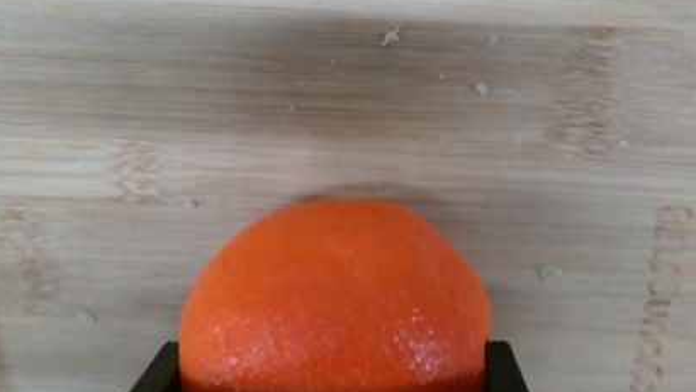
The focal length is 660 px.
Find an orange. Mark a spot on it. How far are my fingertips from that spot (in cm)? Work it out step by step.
Where the fingertips would meet: pixel (335, 369), depth ≈ 16.4 cm
Orange: pixel (335, 333), depth ≈ 12.8 cm
Forward = object depth − fingertip depth = 12.8 − 16.4 = -3.6 cm
Right of the fingertips ≈ 0.2 cm
Down from the fingertips ≈ -2.1 cm
Straight-line distance = √(forward² + right² + down²) = √((-3.6)² + 0.2² + (-2.1)²) = 4.2 cm
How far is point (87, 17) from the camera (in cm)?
17.2
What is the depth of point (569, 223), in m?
0.189
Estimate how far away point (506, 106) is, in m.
0.179
